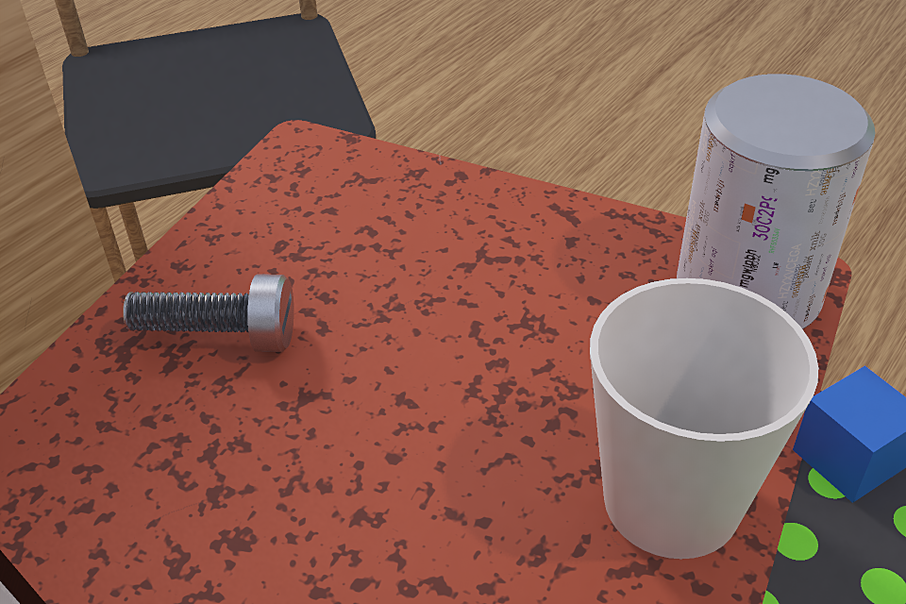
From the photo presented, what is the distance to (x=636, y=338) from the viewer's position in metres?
0.416

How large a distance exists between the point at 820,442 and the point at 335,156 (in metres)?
0.334

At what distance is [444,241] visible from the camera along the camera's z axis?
570 mm

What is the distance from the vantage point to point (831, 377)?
1742 millimetres

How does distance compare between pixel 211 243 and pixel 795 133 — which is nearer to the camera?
pixel 795 133

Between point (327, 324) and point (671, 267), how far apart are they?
18.5cm

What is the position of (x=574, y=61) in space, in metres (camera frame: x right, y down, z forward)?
(0.296, -0.586, 2.507)

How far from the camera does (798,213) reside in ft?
1.479

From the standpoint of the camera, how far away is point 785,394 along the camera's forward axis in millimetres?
393

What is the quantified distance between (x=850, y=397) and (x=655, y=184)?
68.85 inches

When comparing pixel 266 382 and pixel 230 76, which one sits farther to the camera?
pixel 230 76

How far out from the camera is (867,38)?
2558 millimetres

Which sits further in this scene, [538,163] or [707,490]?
[538,163]

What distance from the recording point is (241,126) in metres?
1.509

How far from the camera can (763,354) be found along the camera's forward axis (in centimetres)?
40.5

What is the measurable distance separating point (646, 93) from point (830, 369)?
0.899 meters

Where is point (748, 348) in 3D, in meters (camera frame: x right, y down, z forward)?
(0.118, 0.019, 0.410)
